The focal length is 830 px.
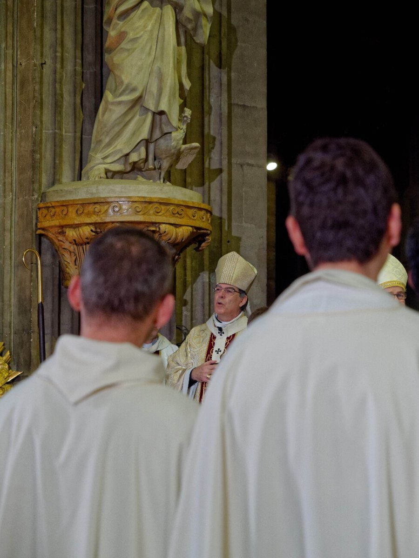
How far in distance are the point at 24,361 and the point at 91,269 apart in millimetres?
3861

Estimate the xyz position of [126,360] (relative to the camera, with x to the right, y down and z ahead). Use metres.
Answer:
(-0.18, 0.17, 1.77)

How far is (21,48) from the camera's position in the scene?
18.8 feet

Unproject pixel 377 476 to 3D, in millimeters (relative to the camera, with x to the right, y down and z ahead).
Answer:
(317, 373, 1576)

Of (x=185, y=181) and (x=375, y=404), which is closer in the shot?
(x=375, y=404)

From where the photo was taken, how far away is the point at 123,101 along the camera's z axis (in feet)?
17.4

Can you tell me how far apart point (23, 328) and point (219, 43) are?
305 cm

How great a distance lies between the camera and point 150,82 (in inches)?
211

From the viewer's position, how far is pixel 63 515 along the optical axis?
5.91 feet

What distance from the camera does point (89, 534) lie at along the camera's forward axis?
70.2 inches

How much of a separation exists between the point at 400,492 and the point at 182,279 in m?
5.13

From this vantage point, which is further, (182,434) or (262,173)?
(262,173)

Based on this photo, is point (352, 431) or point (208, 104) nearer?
point (352, 431)

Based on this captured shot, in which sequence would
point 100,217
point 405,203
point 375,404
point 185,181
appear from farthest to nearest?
point 405,203
point 185,181
point 100,217
point 375,404

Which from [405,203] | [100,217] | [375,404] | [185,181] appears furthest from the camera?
[405,203]

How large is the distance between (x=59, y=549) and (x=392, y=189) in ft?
3.43

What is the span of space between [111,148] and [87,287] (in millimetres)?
3683

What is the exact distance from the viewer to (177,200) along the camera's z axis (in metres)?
5.00

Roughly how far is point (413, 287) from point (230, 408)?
87 cm

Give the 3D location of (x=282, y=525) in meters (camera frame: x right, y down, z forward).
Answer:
(0.14, 0.48, 1.62)

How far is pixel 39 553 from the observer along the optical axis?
1817 mm

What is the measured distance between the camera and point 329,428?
159 centimetres

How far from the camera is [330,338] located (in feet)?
5.23
